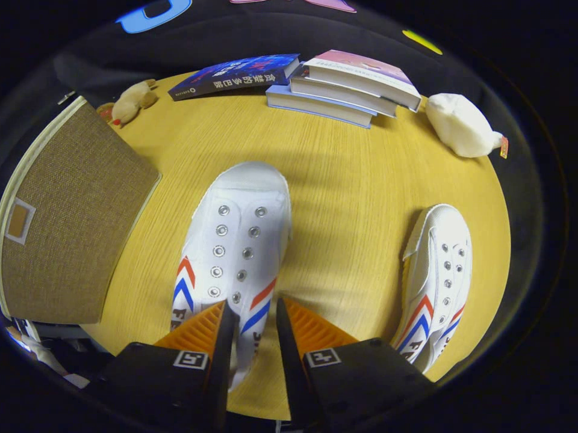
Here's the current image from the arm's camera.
Input: What's the depth of the point at (257,112) in this frame (meters)? Format: JSON
Output: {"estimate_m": 0.279}
Input: Can you measure the wooden table at (347,181) to the point at (324,133) (meters)? Format: JSON
Output: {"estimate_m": 0.097}
Input: Q: distance between the brown plush toy at (134,99) and the point at (166,222) (meters)? Format: JSON
Output: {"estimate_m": 0.428}
